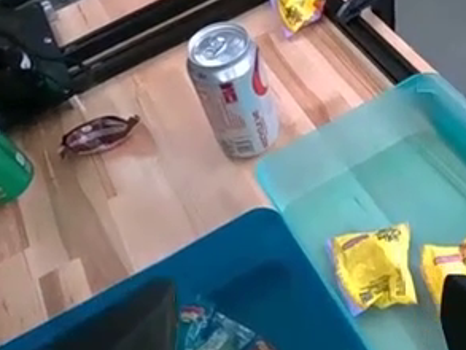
If a horizontal line sweeps up the photo from its bottom edge, which would it touch first, the bright yellow packet seen at (298, 2) or the yellow candy packet seen at (369, 255)?
the yellow candy packet
Suppose the planner mirrors the frame horizontally. Which side, right or left, holds the teal bin seen at (411, 161)?
left
Is the claim 'the yellow candy packet seen at (369, 255) is not on the right side of the photo' correct?
no
